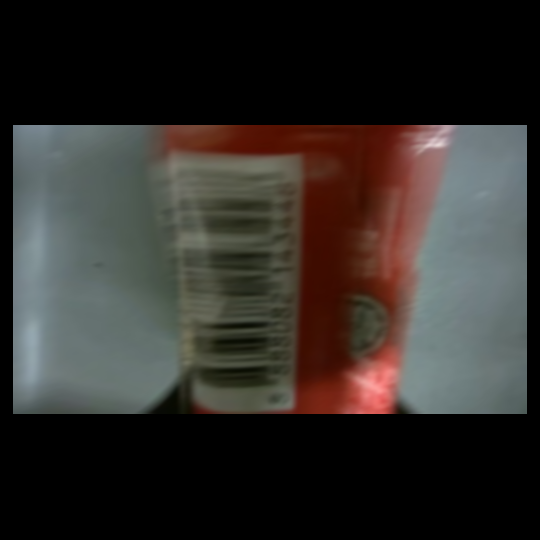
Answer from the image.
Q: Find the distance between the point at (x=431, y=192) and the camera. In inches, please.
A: 4.4
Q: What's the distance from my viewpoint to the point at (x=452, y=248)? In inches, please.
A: 4.6
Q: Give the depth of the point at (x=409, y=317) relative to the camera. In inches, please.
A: 4.9
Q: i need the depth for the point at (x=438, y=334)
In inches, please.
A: 4.9
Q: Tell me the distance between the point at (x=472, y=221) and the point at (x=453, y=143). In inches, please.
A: 1.3
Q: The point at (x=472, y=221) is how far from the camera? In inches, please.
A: 4.5
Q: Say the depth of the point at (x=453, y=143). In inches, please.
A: 4.3
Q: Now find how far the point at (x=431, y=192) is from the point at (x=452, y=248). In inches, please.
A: 1.1
